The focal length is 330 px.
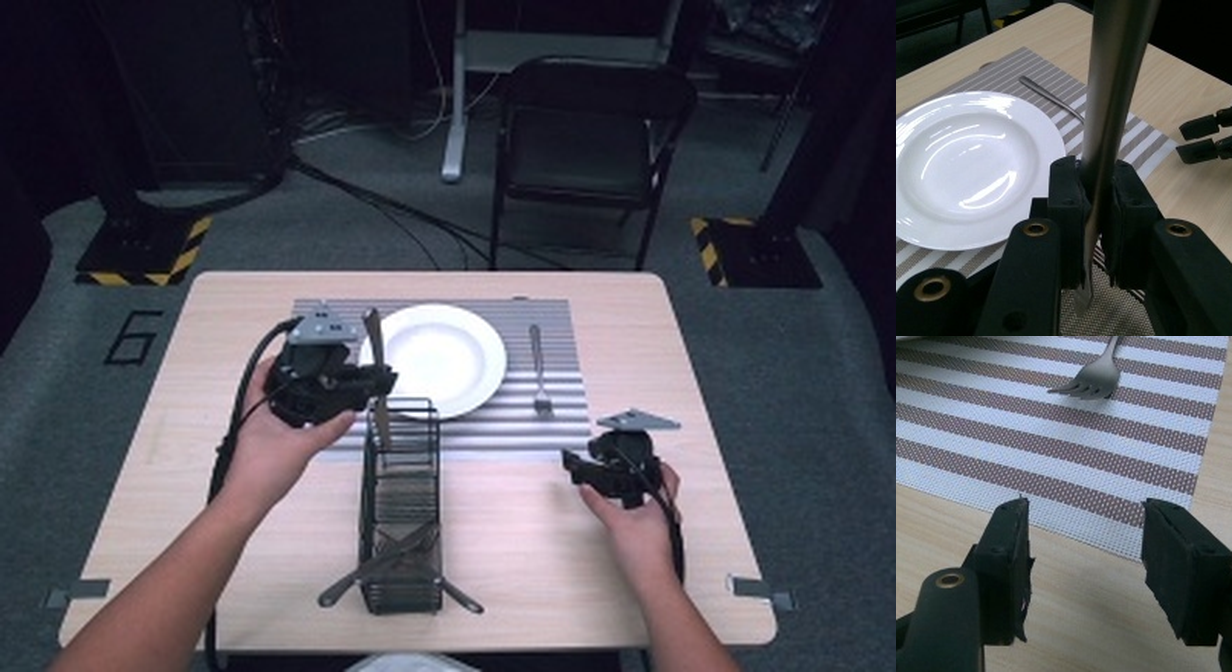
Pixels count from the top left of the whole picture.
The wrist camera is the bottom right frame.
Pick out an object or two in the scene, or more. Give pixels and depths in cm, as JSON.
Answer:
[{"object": "fork", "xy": [1098, 371], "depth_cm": 18.8}]

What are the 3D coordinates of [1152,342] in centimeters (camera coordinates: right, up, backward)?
(5.3, 9.7, -19.9)

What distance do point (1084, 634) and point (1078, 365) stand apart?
14.9 cm

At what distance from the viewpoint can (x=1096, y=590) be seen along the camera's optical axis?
0.132 m

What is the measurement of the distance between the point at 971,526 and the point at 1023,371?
102 millimetres

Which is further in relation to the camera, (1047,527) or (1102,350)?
(1102,350)

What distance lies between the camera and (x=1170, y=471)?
0.508 ft

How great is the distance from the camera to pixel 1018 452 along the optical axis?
0.168 meters

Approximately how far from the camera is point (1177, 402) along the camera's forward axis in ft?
0.574

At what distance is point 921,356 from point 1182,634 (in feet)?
0.738

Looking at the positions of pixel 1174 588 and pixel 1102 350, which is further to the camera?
pixel 1102 350

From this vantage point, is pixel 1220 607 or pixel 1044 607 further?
pixel 1044 607

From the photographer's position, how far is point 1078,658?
12.1 centimetres

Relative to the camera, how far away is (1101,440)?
16.7cm

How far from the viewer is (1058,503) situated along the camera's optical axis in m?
0.152

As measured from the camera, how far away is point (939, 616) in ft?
0.197

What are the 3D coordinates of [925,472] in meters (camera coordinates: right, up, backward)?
(-0.071, 0.016, -0.168)

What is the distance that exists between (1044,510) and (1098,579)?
0.039 metres
